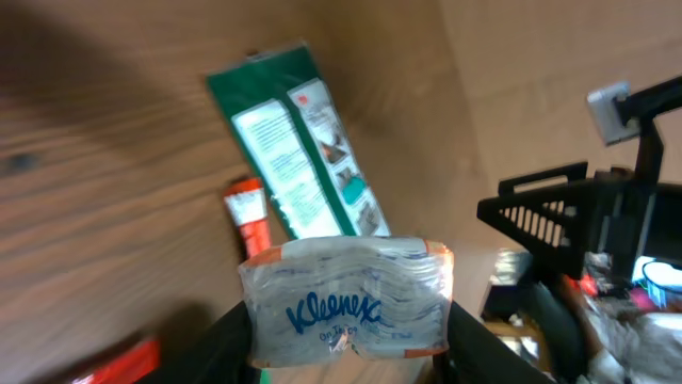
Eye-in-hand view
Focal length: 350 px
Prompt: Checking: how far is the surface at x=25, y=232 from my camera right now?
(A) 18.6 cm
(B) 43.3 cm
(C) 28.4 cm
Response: A

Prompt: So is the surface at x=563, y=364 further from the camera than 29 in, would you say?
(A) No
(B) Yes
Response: B

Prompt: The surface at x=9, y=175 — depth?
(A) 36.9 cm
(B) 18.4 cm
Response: B

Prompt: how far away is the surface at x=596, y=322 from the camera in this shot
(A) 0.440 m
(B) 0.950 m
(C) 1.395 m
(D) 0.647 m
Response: C

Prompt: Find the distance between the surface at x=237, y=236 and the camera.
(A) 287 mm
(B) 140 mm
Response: A

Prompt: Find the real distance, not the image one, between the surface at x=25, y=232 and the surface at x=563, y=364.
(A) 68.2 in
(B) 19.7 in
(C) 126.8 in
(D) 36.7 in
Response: A

